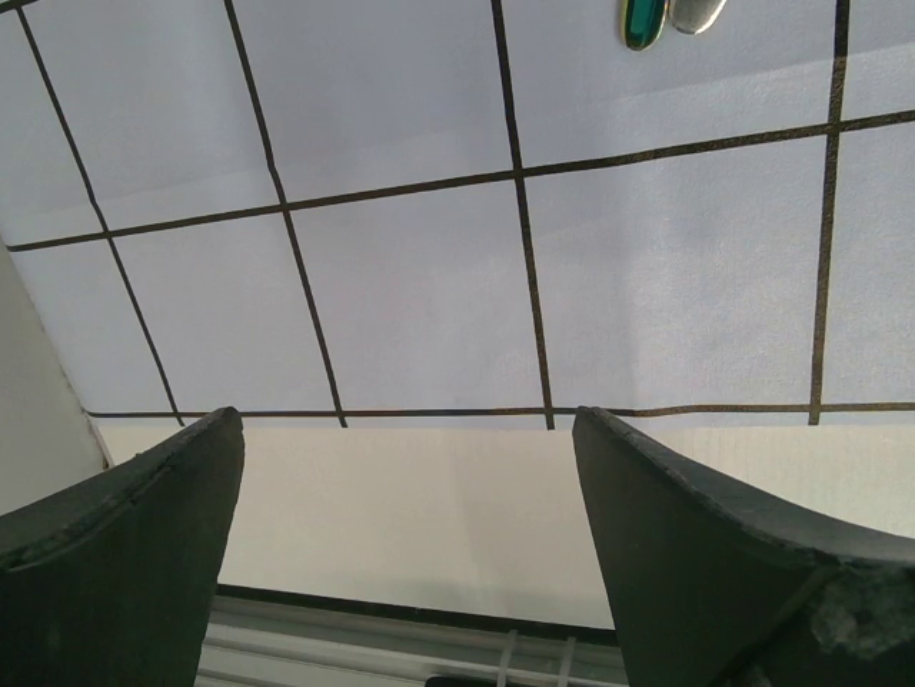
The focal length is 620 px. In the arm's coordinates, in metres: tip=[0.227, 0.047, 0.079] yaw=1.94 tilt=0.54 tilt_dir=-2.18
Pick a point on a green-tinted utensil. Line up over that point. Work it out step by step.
Green-tinted utensil: pixel (641, 39)
Where the gripper would land: (475, 313)
Error right in the image ~ 0.042 m
Error up in the image ~ 0.083 m
Image right, in the arm's axes = (cos(yaw), sin(yaw)) = (cos(1.94), sin(1.94)) = (-0.361, 0.933)
Image up, in the arm's axes = (-sin(yaw), cos(yaw)) = (-0.933, -0.361)
Move = error right * image right + error up * image up = 0.042 * (-0.361, 0.933) + 0.083 * (-0.933, -0.361) = (-0.093, 0.009) m
Target = tip + move = (0.227, 0.047) + (-0.093, 0.009) = (0.134, 0.056) m
Distance to move = sqrt((-0.093)**2 + 0.009**2) = 0.093 m
Lined up already (within 0.02 m)? 0.093 >= 0.02, so no
